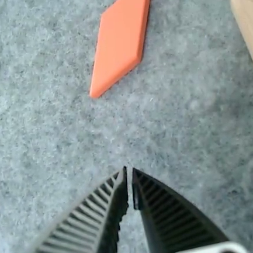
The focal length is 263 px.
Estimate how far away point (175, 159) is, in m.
0.14
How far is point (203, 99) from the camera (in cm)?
13.7
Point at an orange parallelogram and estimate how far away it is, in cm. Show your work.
Location: (120, 44)
Opposite edges: (96, 45), (142, 52)
Span in pixels = √((142 - 96)² + (52 - 45)²) = 47 px
Actual span ≈ 2.7 cm
Depth = focal length · actual span / span in pixels = 263 · 2.7 / 47 = 15.1 cm
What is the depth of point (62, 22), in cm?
16.2
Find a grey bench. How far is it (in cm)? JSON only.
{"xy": [200, 116], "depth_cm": 13.7}
